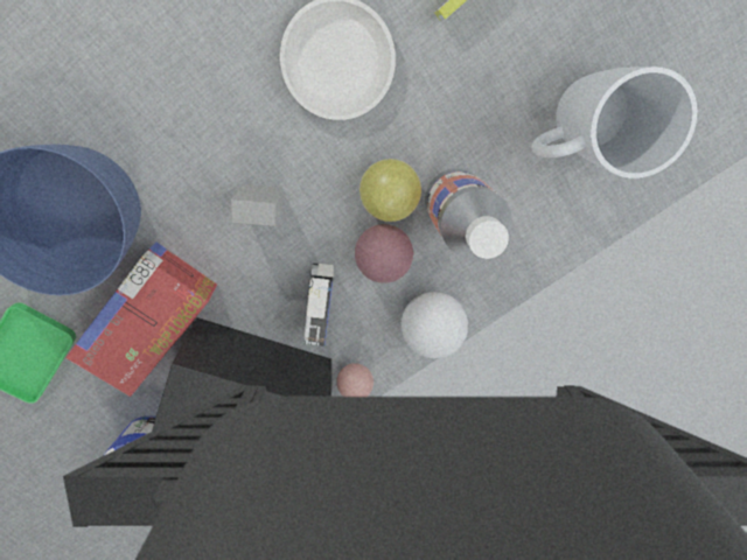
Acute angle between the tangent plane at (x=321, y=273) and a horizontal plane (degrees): 89 deg
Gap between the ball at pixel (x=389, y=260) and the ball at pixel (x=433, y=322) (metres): 0.030 meters
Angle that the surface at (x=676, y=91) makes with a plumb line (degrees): 1 deg
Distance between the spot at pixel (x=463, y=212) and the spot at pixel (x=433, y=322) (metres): 0.127 meters
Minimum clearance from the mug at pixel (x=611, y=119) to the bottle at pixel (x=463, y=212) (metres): 0.047 meters
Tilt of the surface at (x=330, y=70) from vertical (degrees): 90 deg
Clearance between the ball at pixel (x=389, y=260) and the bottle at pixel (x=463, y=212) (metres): 0.027 meters
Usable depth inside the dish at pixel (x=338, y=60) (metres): 0.014 meters
